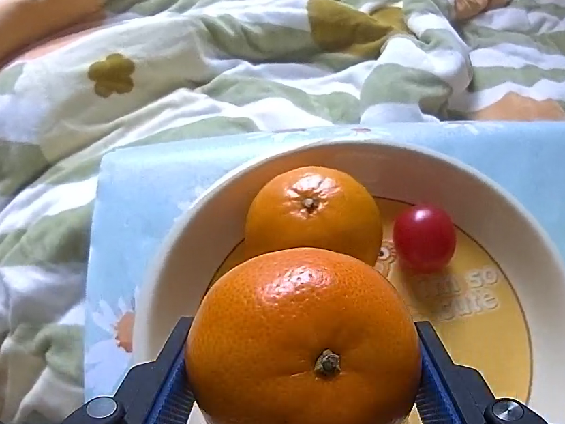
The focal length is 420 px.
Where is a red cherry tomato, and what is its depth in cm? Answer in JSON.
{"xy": [424, 227], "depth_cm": 18.9}
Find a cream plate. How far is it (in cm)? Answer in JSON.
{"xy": [559, 280], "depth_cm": 17.8}
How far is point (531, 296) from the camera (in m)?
0.190
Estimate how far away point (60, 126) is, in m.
0.464
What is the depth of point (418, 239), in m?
0.188
